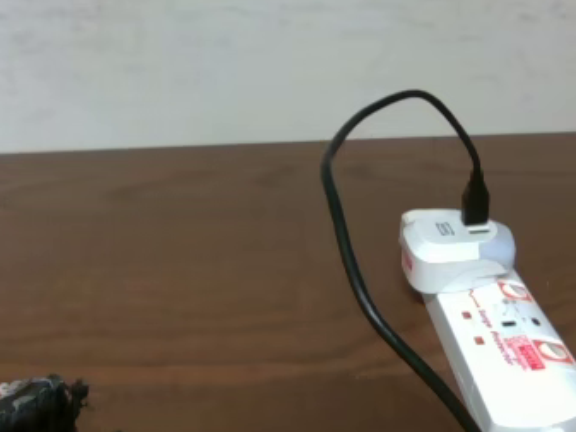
the depth at the point at 530,82?
=> 60.8 centimeters.
the depth at the point at 202,142?
=> 62.8 centimeters.
the depth at the point at 69,263?
=> 44.0 centimeters.
the depth at the point at 390,175?
=> 54.0 centimeters.
